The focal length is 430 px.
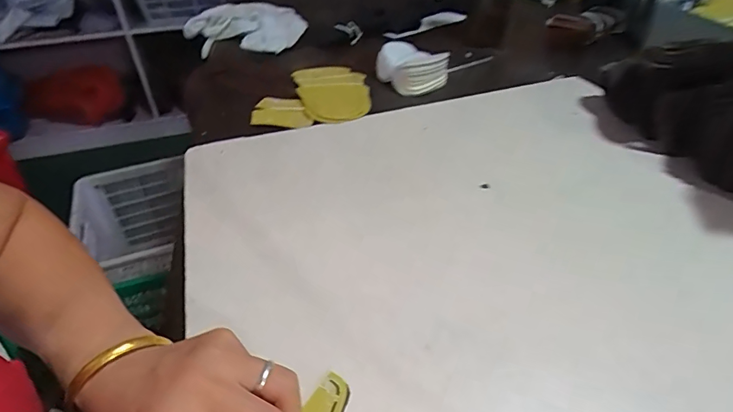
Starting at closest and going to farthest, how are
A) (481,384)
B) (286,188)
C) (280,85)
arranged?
(481,384) < (286,188) < (280,85)

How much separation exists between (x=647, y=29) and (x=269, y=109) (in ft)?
2.417

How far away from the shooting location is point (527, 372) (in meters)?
0.296

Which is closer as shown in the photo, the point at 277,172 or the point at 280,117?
the point at 277,172

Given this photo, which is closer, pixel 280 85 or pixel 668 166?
pixel 668 166

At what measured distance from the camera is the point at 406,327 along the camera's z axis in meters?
0.328

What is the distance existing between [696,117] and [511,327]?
0.352 m

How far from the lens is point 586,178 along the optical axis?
49.8 cm

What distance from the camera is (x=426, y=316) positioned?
0.336 meters

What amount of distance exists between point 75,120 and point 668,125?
2.404 metres

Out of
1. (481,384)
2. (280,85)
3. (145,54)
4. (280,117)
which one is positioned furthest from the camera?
(145,54)

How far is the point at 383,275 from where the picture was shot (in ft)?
1.224

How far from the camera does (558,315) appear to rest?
1.094 feet

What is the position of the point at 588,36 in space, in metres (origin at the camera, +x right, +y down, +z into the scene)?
(0.428, -0.326, 0.837)

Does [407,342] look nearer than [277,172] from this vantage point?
Yes

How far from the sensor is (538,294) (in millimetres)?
346

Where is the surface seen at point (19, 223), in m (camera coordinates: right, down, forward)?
(-0.267, 0.014, 0.335)

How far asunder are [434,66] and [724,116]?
0.365 metres

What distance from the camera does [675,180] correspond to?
46.7 cm

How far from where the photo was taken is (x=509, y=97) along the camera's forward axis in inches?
25.76

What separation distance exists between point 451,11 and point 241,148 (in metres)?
0.739

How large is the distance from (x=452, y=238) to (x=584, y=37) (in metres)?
0.668

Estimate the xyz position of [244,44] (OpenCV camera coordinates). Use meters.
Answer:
(-0.236, -0.314, 0.844)
